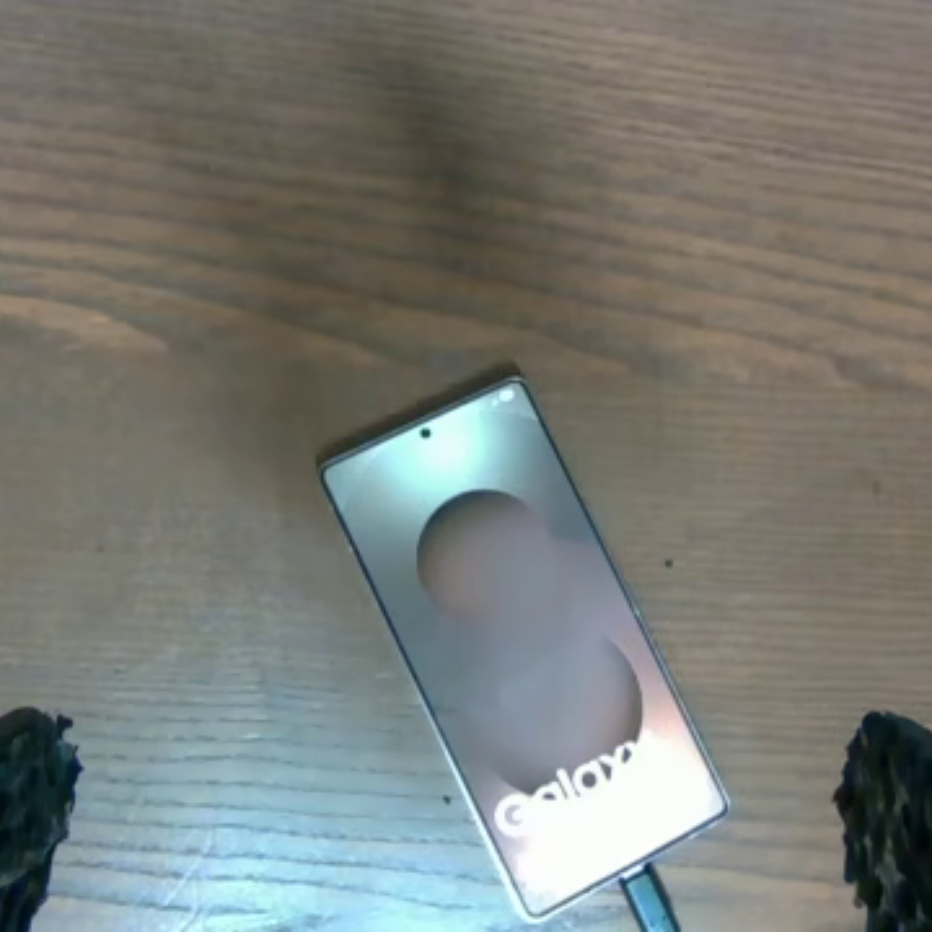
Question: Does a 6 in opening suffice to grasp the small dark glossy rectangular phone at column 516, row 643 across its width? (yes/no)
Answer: Yes

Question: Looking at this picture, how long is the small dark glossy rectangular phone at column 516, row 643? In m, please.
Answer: around 0.161 m

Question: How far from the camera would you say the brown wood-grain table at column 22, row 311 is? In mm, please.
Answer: 276 mm from the camera.

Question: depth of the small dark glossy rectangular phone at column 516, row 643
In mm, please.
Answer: Roughly 273 mm from the viewpoint.

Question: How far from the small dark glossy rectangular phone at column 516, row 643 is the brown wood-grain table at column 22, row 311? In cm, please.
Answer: My estimate is 19.6 cm.

